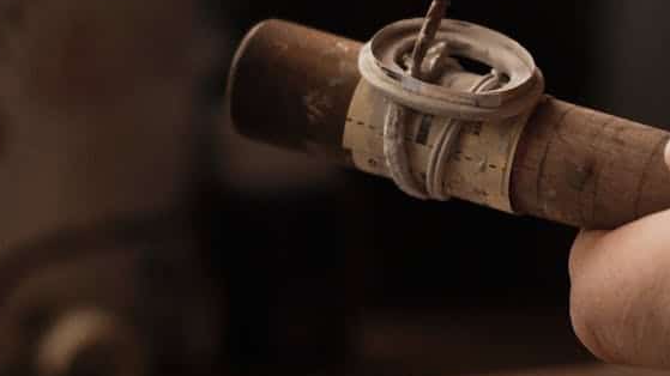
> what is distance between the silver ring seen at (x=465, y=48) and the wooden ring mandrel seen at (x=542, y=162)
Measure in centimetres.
around 2.6cm
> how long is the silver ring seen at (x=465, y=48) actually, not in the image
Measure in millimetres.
around 31mm
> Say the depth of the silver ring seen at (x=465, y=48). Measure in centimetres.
around 53.6cm
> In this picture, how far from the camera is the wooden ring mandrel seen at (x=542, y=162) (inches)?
around 20.6in
